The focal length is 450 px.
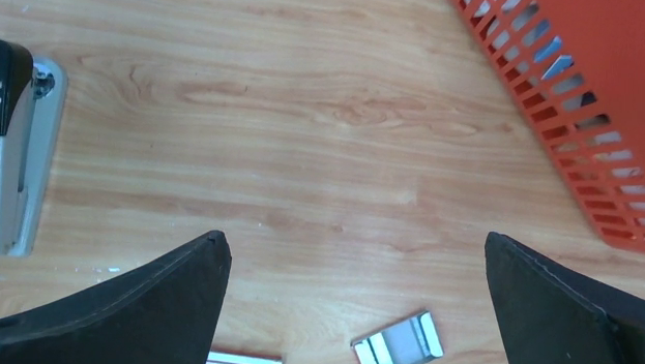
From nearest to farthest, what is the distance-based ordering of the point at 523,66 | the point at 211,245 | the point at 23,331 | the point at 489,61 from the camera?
the point at 23,331 → the point at 211,245 → the point at 523,66 → the point at 489,61

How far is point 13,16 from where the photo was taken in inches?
14.65

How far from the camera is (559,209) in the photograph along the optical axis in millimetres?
394

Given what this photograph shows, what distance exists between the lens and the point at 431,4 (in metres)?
0.407

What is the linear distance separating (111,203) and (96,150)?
0.044m

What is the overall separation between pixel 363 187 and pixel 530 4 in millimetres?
188

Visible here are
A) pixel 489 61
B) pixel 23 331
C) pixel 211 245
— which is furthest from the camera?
pixel 489 61

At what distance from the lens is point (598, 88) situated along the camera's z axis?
0.284 meters

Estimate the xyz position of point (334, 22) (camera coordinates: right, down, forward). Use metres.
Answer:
(0.012, -0.142, 0.396)

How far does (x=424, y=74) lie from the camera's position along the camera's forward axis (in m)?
0.398

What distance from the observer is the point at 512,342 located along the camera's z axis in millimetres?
122

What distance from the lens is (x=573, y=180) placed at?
376mm

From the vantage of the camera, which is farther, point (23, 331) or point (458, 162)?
point (458, 162)

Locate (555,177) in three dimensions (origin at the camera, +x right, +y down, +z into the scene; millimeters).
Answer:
(218, -4, 398)

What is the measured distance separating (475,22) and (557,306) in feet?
1.149

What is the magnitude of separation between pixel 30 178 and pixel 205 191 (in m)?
0.126

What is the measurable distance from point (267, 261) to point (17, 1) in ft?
0.940

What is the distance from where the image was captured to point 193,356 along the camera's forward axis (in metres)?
0.120

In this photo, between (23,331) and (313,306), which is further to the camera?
(313,306)

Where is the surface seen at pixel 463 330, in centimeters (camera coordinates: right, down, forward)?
(12.2, 12.9, 37.3)

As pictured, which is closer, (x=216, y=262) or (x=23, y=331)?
(x=23, y=331)

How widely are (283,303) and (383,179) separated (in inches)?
5.25

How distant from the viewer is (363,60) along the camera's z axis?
394 millimetres
